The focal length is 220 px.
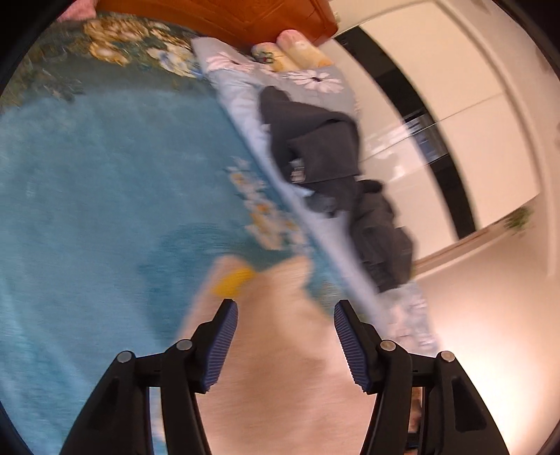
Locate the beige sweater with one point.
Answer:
(280, 377)

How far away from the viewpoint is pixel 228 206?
26.7cm

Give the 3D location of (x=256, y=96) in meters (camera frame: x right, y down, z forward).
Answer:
(-0.055, -0.315, 0.377)

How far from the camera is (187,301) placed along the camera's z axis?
164 mm

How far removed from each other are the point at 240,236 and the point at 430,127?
1.781 metres

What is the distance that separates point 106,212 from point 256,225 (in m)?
0.200

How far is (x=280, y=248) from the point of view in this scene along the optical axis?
0.320 m

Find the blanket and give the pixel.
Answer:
(87, 182)

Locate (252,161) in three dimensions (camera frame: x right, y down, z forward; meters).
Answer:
(-0.053, -0.149, 0.365)

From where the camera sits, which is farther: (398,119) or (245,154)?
(398,119)

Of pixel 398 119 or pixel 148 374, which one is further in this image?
pixel 398 119

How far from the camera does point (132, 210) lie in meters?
0.152

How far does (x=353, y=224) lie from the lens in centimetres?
42.9

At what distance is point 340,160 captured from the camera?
13.09 inches

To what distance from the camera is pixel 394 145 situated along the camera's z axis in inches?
55.14

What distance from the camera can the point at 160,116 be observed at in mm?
218

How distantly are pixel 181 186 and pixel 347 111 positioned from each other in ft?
2.643

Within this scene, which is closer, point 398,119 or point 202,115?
point 202,115

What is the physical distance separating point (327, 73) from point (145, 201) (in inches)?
36.34
